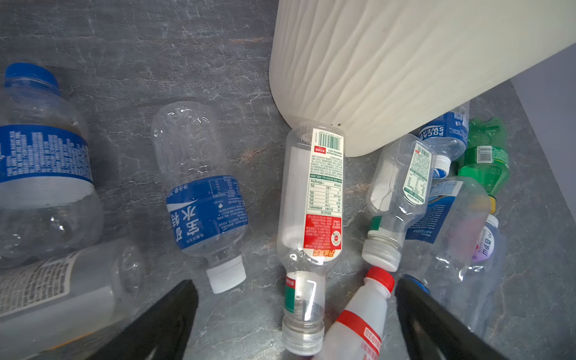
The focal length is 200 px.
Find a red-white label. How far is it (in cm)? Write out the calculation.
Location: (322, 231)
Edge pixels: (321, 260), (331, 132)
Size in the image = sqrt((331 - 321)**2 + (260 - 132)**2) = 128 px
Real size ~ 11.8 cm
Distance from the camera = focal length * real size / size in the image = 200 * 11.8 / 128 = 18.4 cm
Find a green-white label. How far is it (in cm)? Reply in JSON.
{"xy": [418, 171], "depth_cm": 25.3}
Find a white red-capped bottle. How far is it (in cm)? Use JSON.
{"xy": [352, 340], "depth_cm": 19.6}
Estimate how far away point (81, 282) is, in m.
0.135
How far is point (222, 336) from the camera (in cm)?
19.8
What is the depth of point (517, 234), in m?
0.368
